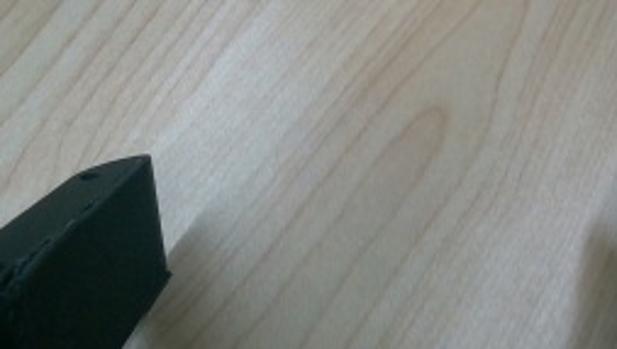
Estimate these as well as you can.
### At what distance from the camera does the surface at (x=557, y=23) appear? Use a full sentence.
The photo places the surface at (x=557, y=23) at a depth of 11.9 cm.

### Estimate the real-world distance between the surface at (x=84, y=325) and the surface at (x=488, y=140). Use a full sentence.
The distance separating the surface at (x=84, y=325) and the surface at (x=488, y=140) is roughly 8.1 cm.

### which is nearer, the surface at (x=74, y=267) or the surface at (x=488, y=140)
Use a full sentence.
Weighing the surface at (x=74, y=267) against the surface at (x=488, y=140) for camera distance, the nearer is the surface at (x=74, y=267).

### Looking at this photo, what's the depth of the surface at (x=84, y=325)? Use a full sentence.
Seen from the camera, the surface at (x=84, y=325) lies at a depth of 7.1 cm.

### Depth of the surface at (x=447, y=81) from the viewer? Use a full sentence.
From where the picture was taken, the surface at (x=447, y=81) is about 11.4 cm away.

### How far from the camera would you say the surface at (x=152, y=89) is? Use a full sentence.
From where the picture was taken, the surface at (x=152, y=89) is about 12.0 cm away.

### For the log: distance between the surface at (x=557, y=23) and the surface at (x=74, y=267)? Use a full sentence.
The vector from the surface at (x=557, y=23) to the surface at (x=74, y=267) has a length of 11.1 cm.

